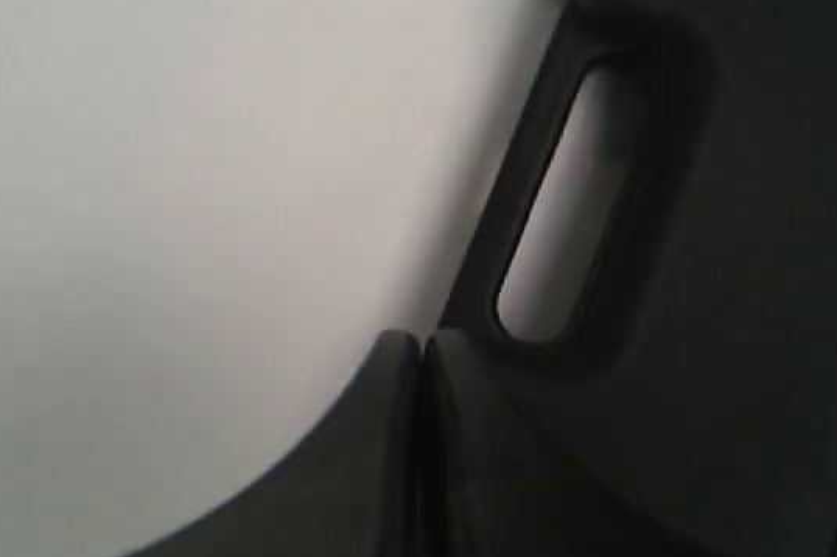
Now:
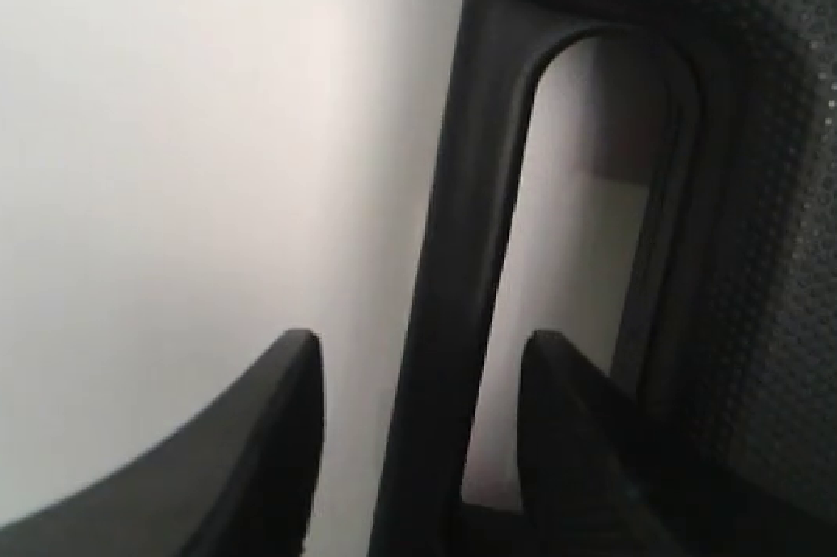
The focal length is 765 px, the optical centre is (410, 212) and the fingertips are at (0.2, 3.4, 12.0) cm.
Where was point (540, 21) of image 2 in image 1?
[590, 44]
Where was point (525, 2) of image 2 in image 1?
[584, 33]
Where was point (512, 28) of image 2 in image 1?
[574, 48]
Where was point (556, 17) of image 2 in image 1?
[599, 42]
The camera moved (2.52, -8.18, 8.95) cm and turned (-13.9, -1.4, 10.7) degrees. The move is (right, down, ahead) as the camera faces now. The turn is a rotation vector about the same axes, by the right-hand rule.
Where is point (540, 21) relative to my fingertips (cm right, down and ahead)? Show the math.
Same point in image 1: (590, 44)
Lens distortion: small
Corrected for the turn = (590, 44) rotated by (13.9, 1.4, -10.7) degrees = (572, -204)
Shift in y = -204 - 21 = -225 px
Pixels from centre = -204 - 212 = -416 px
Depth = (focal length * move down - pixels from centre * move ahead) / shift = (765 * (-8.18) - (-416) * 8.95) / (-225) = (-6257.7 - (-3723.2)) / (-225) = -2534.5 / (-225) = 11.3 cm
Right of the camera = (x - centre x) * depth / focal length = (540 - 410) * 11.3 / 765 = 1.9 cm
Down from the camera = (y - centre y) * depth / focal length = (21 - 212) * 11.3 / 765 = -2.8 cm
Offset = (right, down, depth) - fingertips = (1.9, -2.8, 11.3) - (0.2, 3.4, 12.0) = (1.7, -6.2, -0.7) cm
Between the fingers? no
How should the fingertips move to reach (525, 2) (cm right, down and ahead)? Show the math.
Same point in image 1: (584, 33)
Lens distortion: small
Corrected for the turn = (584, 33) rotated by (13.9, 1.4, -10.7) degrees = (563, -215)
Shift in y = -215 - 2 = -217 px
Pixels from centre = -215 - 212 = -427 px
Depth = (focal length * move down - pixels from centre * move ahead) / shift = (765 * (-8.18) - (-427) * 8.95) / (-217) = (-6257.7 - (-3821.65)) / (-217) = -2436.05 / (-217) = 11.2 cm
Right of the camera = (x - centre x) * depth / focal length = (525 - 410) * 11.2 / 765 = 1.7 cm
Down from the camera = (y - centre y) * depth / focal length = (2 - 212) * 11.2 / 765 = -3.1 cm
Offset = (right, down, depth) - fingertips = (1.7, -3.1, 11.2) - (0.2, 3.4, 12.0) = (1.5, -6.5, -0.8) cm
Between the fingers? no
